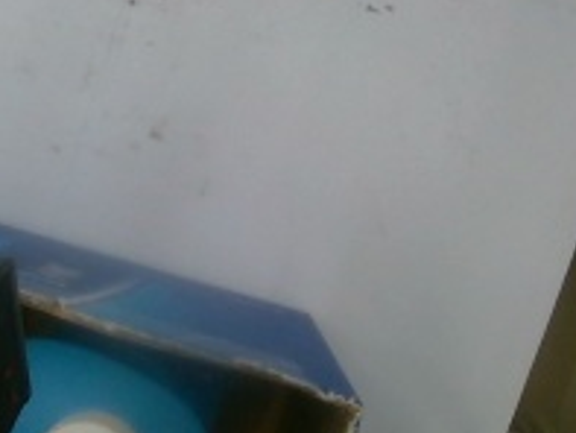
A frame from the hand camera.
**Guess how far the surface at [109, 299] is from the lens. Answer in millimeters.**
236 mm

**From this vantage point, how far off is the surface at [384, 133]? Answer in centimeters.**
37.7 cm

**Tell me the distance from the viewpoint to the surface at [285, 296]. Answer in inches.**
14.7 in

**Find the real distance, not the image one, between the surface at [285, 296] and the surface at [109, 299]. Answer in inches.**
6.0 in

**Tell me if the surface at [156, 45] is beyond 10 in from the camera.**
yes

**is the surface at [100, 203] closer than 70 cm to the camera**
yes

